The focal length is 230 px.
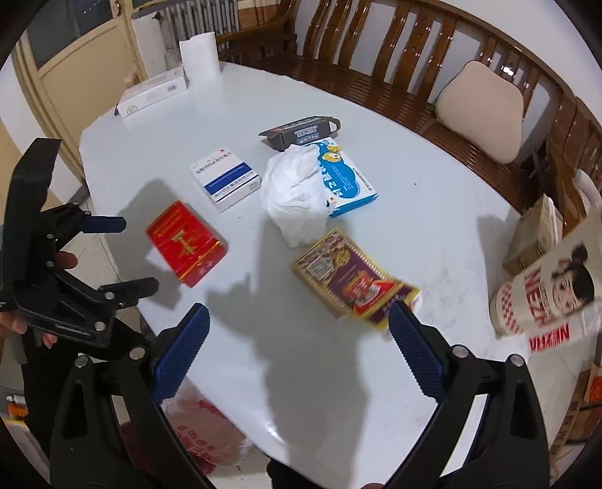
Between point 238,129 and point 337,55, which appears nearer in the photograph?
point 238,129

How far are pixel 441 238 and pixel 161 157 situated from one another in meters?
0.424

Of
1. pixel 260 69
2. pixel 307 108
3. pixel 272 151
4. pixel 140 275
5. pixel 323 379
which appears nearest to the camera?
pixel 323 379

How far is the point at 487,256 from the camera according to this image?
9.14 inches

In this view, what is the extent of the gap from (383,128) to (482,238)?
0.784ft

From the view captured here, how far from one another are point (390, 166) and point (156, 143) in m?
0.392

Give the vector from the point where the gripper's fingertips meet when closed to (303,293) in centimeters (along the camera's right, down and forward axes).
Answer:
(0.0, 1.2, 8.5)

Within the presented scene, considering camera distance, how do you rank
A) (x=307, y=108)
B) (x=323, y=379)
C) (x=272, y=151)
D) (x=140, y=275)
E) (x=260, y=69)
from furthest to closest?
(x=260, y=69) > (x=307, y=108) > (x=272, y=151) > (x=140, y=275) > (x=323, y=379)

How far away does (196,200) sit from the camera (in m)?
0.265

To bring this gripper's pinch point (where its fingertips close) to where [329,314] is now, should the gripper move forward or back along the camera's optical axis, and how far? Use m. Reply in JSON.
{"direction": "forward", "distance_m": 0.076}

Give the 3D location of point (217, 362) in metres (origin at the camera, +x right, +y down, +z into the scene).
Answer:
(-0.077, 0.112, 0.182)

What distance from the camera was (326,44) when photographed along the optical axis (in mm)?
946

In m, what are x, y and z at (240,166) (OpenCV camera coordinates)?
(-0.074, -0.091, 0.265)

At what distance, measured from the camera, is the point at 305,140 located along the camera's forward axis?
11.01 inches

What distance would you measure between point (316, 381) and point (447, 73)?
49.83 inches

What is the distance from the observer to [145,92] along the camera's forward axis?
370 mm

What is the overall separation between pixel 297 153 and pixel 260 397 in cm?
25.3

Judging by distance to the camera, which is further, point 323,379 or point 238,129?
point 238,129

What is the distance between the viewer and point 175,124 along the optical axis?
0.350 m

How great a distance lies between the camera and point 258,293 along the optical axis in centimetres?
21.4

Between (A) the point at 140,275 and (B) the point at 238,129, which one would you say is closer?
(A) the point at 140,275

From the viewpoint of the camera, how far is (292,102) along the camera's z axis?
1.234 feet

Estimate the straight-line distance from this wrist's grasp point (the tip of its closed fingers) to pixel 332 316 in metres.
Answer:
0.086

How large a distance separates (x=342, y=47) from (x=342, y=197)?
48.37 inches

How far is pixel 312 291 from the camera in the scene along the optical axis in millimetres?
215

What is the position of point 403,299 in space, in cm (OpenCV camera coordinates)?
(8.4, 4.8, 17.3)

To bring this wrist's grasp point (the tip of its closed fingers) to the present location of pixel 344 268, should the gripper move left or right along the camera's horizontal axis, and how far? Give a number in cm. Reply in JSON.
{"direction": "right", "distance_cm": 3.8}
